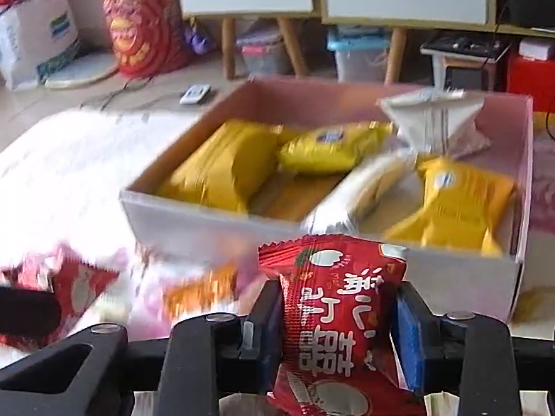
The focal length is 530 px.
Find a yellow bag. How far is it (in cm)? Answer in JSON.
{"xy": [336, 148], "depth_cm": 37.1}
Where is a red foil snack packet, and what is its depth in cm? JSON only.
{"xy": [340, 282], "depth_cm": 12.5}
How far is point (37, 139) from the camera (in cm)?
51.7
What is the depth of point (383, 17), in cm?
115.0
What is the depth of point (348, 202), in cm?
32.1
